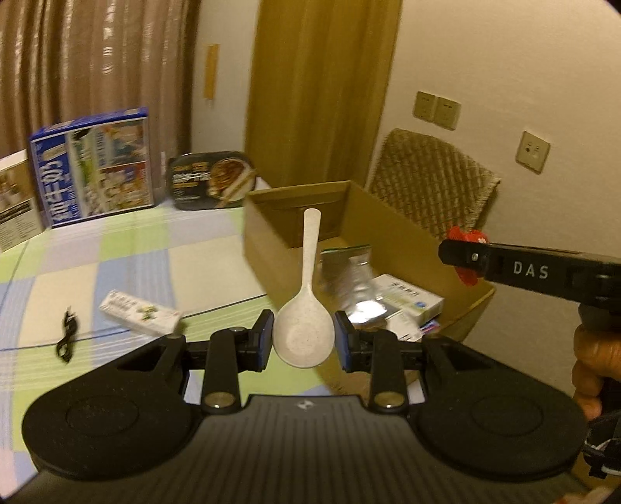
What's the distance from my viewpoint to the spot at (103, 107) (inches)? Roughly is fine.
41 inches from the camera.
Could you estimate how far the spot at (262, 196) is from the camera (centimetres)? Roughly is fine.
42 centimetres from the camera.
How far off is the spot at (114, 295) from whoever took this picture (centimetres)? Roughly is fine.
Its depth is about 34 centimetres.
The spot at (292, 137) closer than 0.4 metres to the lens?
No
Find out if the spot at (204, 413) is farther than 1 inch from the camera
Yes
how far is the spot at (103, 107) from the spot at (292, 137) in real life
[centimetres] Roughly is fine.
About 110 centimetres, straight-line.
